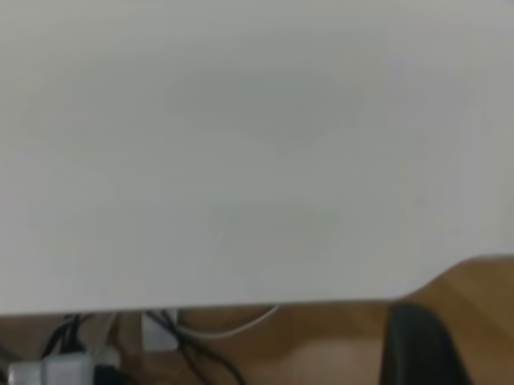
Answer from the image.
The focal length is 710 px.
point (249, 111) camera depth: 473 millimeters
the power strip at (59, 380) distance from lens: 1269 millimeters
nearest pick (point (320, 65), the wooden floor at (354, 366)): point (320, 65)
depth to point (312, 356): 1348 millimeters
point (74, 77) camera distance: 481 millimeters
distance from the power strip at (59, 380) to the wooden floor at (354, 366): 544 millimeters
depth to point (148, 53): 484 millimeters
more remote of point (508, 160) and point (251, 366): point (251, 366)
